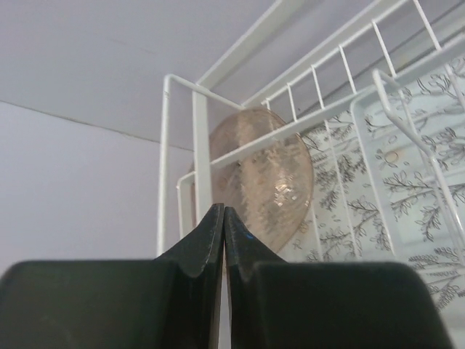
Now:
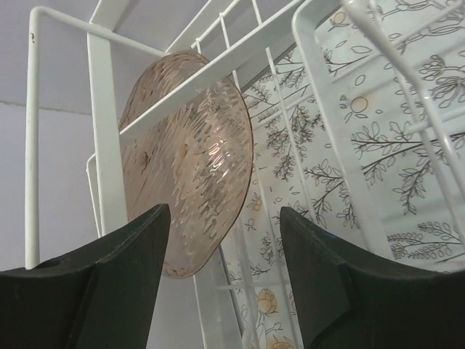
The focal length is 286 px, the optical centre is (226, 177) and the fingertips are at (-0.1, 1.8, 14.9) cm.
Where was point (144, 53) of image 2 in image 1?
[227, 106]
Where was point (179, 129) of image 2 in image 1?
[254, 166]
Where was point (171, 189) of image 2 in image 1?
[243, 209]
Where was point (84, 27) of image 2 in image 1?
[193, 87]
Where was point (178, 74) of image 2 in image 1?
[256, 125]
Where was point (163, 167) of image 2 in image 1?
[239, 191]
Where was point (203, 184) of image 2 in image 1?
[268, 209]
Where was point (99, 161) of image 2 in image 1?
[198, 182]
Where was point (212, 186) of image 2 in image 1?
[275, 212]
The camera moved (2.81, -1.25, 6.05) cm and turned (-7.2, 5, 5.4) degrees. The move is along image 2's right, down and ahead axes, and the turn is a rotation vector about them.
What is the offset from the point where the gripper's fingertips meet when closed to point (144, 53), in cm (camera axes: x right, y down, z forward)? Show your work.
Same point in image 1: (227, 106)
Lens distortion: small
Corrected for the turn = (227, 106) rotated by (7.2, -5, -5.4) degrees = (193, 67)
Parallax in x = 193 - 144 = 49 px
Pixels from centre = 193 - 226 = -33 px
Depth = (focal length · move right - pixels from centre · move ahead) / parallax = (286 · 2.81 - (-33) · 6.05) / 49 = (803.66 - (-199.65)) / 49 = 1003.31 / 49 = 20.5 cm
Right of the camera = (x - centre x) · depth / focal length = (144 - 226) · 20.5 / 286 = -5.9 cm
Down from the camera = (y - centre y) · depth / focal length = (53 - 177) · 20.5 / 286 = -8.9 cm
Offset = (right, down, depth) - fingertips = (-5.9, -8.9, 20.5) - (-0.1, 1.8, 14.9) = (-5.8, -10.7, 5.6) cm
If I closed now, would that point be between the fingertips? no
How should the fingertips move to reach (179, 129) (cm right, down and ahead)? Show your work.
Same point in image 1: (254, 166)
Lens distortion: small
Corrected for the turn = (254, 166) rotated by (7.2, -5, -5.4) degrees = (226, 128)
Parallax in x = 226 - 179 = 47 px
Pixels from centre = 226 - 226 = 0 px
Depth = (focal length · move right - pixels from centre · move ahead) / parallax = (286 · 2.81 - 0 · 6.05) / 47 = (803.66 - 0) / 47 = 803.66 / 47 = 17.1 cm
Right of the camera = (x - centre x) · depth / focal length = (179 - 226) · 17.1 / 286 = -2.8 cm
Down from the camera = (y - centre y) · depth / focal length = (129 - 177) · 17.1 / 286 = -2.9 cm
Offset = (right, down, depth) - fingertips = (-2.8, -2.9, 17.1) - (-0.1, 1.8, 14.9) = (-2.7, -4.7, 2.2) cm
If I closed now, would that point be between the fingertips? no
